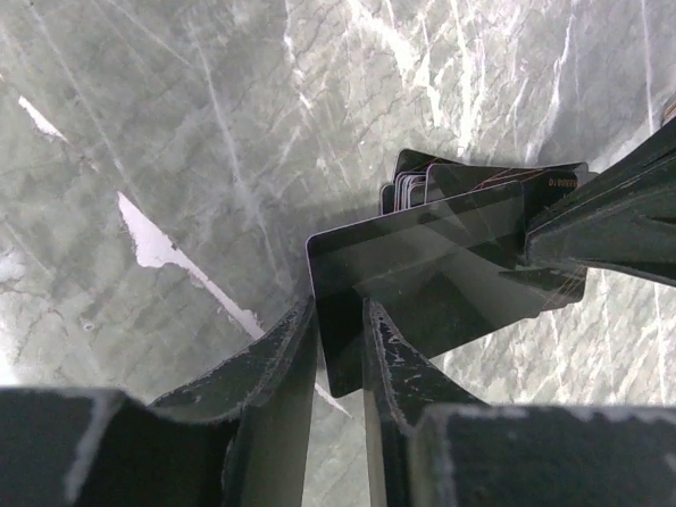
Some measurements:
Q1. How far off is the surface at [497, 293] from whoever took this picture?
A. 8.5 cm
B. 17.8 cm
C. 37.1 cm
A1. B

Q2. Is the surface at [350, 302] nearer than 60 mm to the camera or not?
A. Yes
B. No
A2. B

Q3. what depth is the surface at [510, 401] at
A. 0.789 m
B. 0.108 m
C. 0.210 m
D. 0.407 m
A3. C

